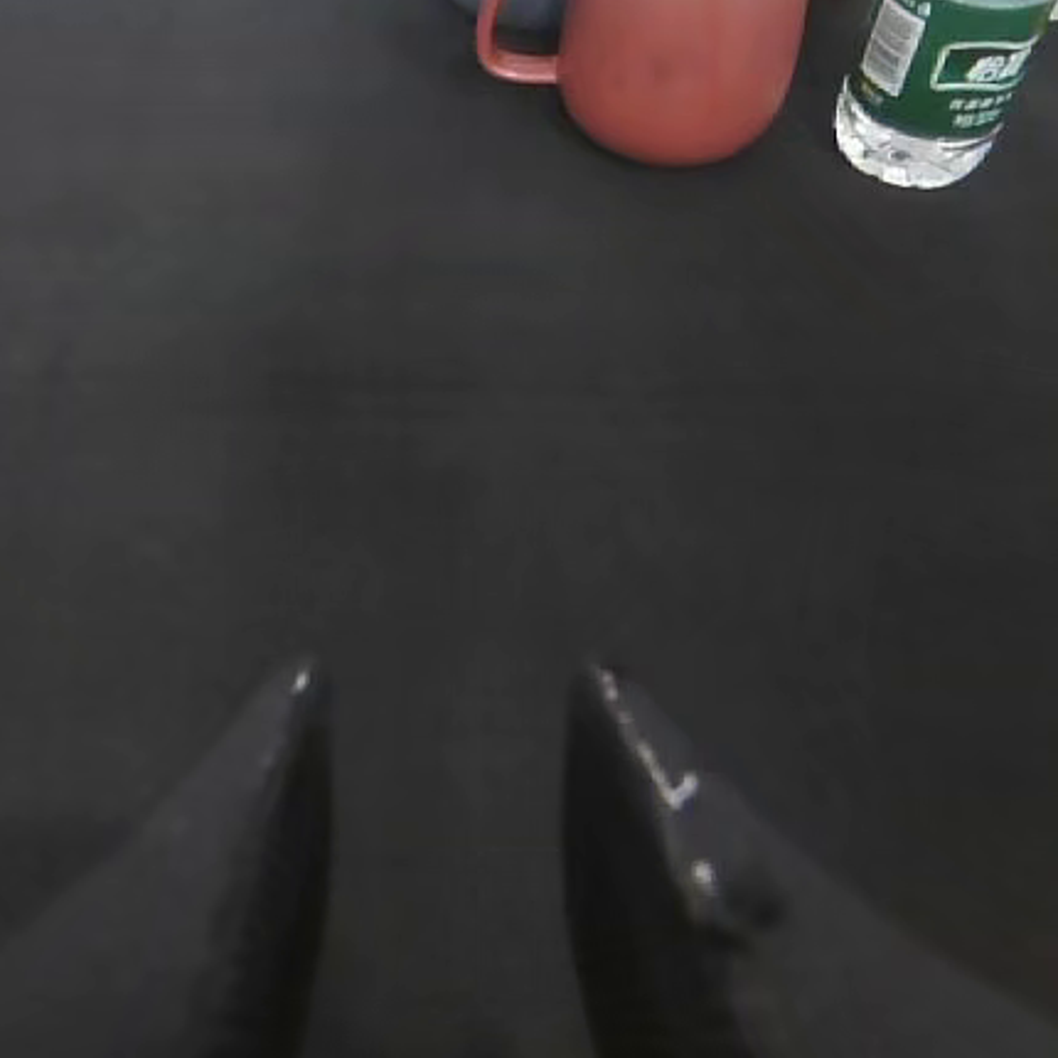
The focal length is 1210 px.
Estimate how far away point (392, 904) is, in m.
0.274
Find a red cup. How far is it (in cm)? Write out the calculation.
Pixel: (672, 67)
Edge pixels: (478, 20), (803, 20)
Size in the image = 803 - 478 = 325 px
True size ≈ 12.1 cm
Distance from the camera = focal length * true size / size in the image = 1210 * 12.1 / 325 = 45.0 cm
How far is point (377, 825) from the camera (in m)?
0.286
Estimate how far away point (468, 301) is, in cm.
40.9
